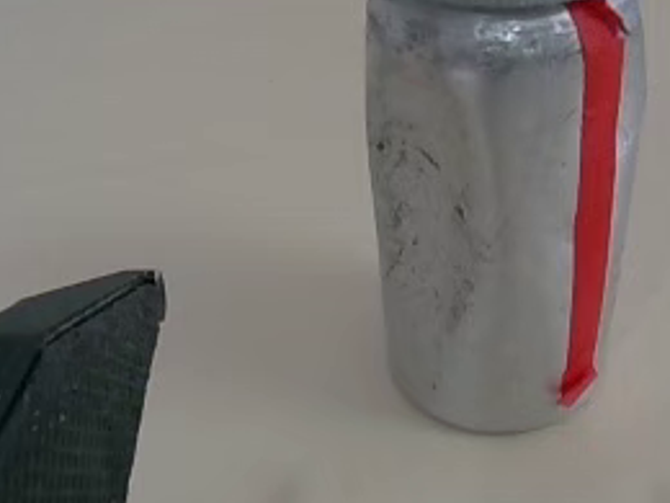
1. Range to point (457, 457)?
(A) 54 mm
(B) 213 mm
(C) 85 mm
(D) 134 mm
(B) 213 mm
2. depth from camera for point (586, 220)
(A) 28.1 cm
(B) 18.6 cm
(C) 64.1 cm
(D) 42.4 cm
(B) 18.6 cm
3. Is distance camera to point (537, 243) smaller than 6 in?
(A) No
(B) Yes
(A) No
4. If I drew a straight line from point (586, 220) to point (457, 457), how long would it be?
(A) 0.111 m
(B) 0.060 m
(B) 0.060 m
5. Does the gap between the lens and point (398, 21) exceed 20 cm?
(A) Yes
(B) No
(B) No
